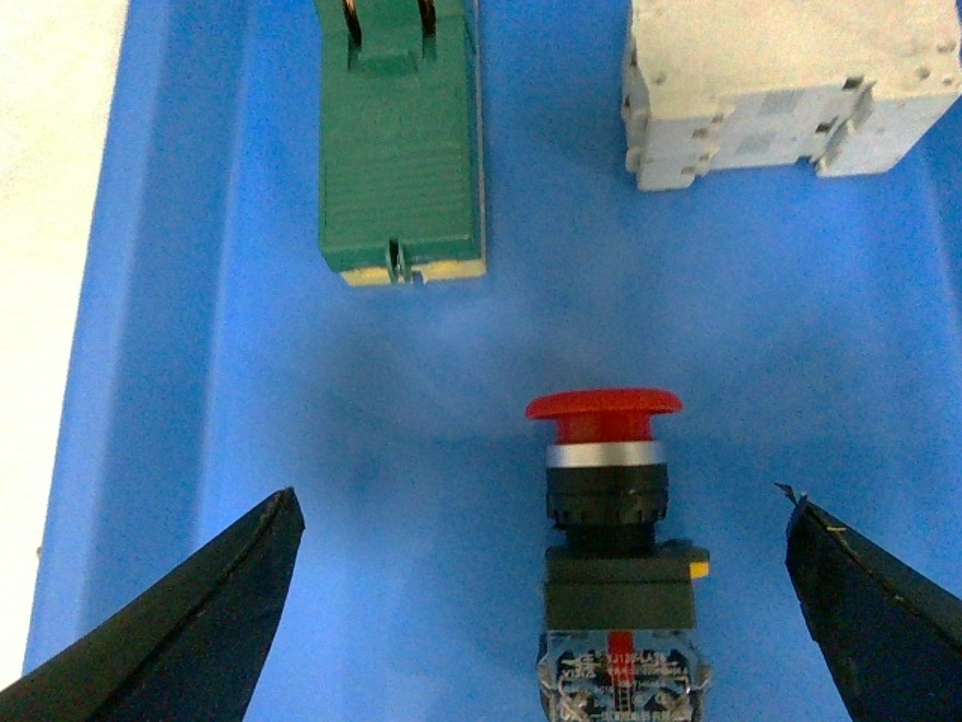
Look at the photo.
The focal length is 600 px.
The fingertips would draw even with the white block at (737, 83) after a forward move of 8.2 cm.
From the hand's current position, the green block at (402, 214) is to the left.
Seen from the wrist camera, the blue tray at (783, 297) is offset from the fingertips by 7.6 cm right.
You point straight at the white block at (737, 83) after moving 5.3 cm right and 5.7 cm up.
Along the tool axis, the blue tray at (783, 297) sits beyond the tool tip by 7.8 cm.
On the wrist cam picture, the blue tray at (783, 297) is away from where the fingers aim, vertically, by 0.3 cm up.
